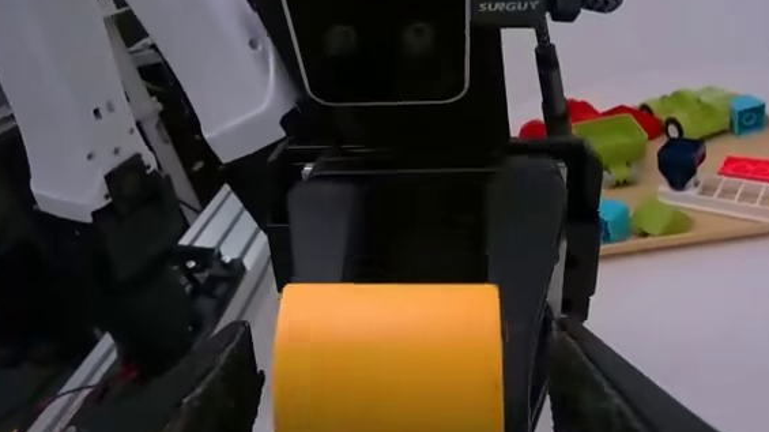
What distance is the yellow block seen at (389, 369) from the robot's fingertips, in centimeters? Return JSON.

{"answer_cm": 2.4}

